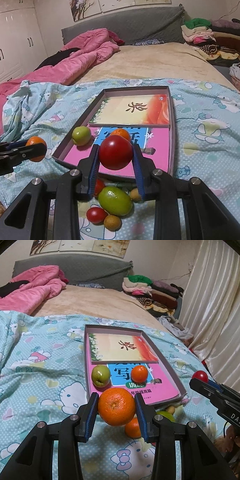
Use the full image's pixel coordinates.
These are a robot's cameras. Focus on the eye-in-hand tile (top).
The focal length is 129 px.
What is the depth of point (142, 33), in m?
1.645
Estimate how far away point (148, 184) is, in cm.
7.1
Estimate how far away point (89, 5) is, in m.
1.661
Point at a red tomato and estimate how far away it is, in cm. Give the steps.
Position in the image: (115, 149)
Edge pixels: (100, 144), (129, 162)
Span in the image = √((129 - 100)² + (162 - 144)²) = 34 px
Physical span ≈ 2.9 cm
Depth = focal length × physical span / span in the image = 129 × 2.9 / 34 = 11.0 cm
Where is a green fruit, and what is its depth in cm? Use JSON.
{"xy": [115, 200], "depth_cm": 15.3}
